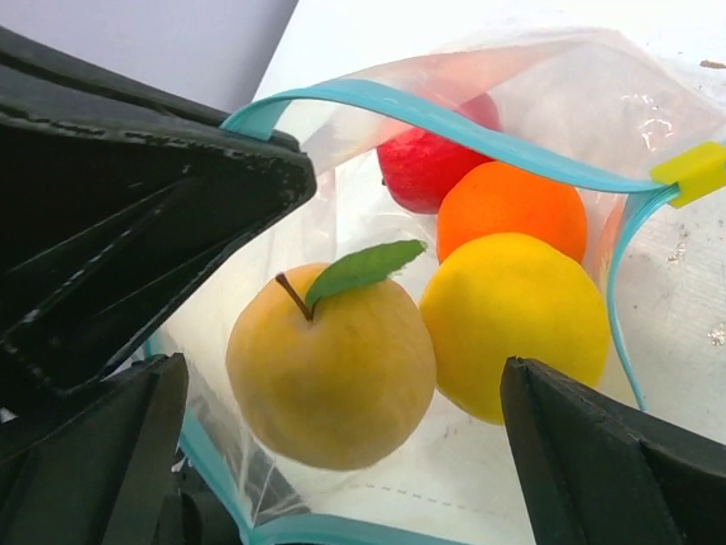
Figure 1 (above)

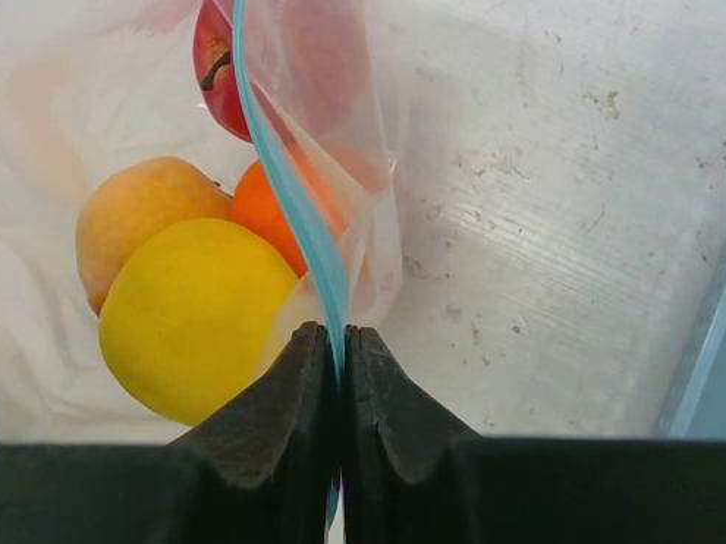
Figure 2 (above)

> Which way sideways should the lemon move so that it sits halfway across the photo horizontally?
Right.
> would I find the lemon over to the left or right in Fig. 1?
Right.
